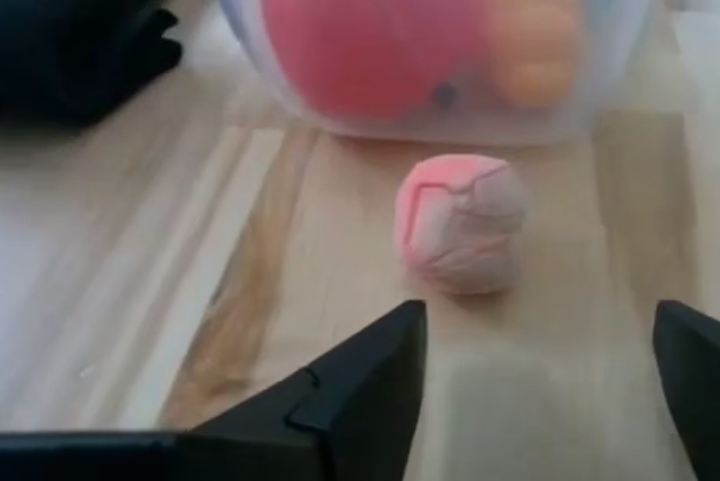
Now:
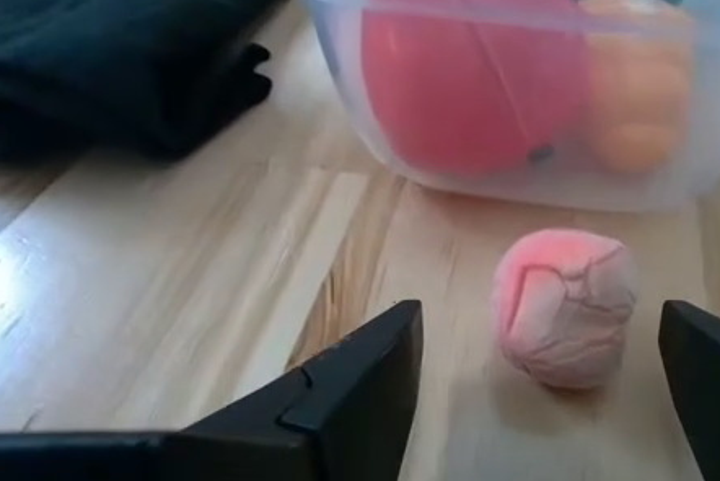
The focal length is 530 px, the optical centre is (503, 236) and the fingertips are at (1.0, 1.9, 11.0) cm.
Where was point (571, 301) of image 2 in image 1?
[459, 212]
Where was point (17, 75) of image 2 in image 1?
out of view
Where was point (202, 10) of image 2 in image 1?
out of view
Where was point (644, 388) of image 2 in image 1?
[543, 292]
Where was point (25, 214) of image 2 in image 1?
out of view
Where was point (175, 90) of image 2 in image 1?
[80, 55]
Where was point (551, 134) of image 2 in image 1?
[450, 74]
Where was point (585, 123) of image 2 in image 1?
[482, 62]
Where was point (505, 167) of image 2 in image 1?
[409, 108]
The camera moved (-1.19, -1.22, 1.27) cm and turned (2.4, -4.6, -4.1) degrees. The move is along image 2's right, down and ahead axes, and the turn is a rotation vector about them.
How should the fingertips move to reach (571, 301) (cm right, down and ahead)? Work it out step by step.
In image 1: (459, 212)
Lens distortion: small
With the camera's turn undone = (459, 212) rotated by (-2.4, 4.6, 4.1) degrees = (503, 233)
Shift in x = 503 - 571 = -68 px
Pixels from centre = 503 - 503 = 0 px
Depth = (focal length × move right - pixels from centre × move ahead) / shift = (530 × (-1.19) - 0 × 1.27) / (-68) = (-630.7 - 0) / (-68) = -630.7 / (-68) = 9.3 cm
Right of the camera = (x - centre x) × depth / focal length = (571 - 503) × 9.3 / 530 = 1.2 cm
Down from the camera = (y - centre y) × depth / focal length = (301 - 236) × 9.3 / 530 = 1.1 cm
From the fingertips = (right, down, depth) - fingertips = (1.2, 1.1, 9.3) - (1.0, 1.9, 11.0) = (0.2, -0.8, -1.7) cm
Would the fingertips close on that exact spot? maybe
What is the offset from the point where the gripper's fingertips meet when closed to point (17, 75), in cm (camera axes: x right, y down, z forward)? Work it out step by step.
In image 1: out of view, so can't triangulate
Estimated depth ≈ 13.0 cm
Right of the camera ≈ -12.1 cm
Down from the camera ≈ -4.0 cm
From the fingertips = (right, down, depth) - fingertips = (-12.1, -4.0, 13.0) - (1.0, 1.9, 11.0) = (-13.1, -5.9, 2.0) cm
Would the fingertips close on that exact spot? no
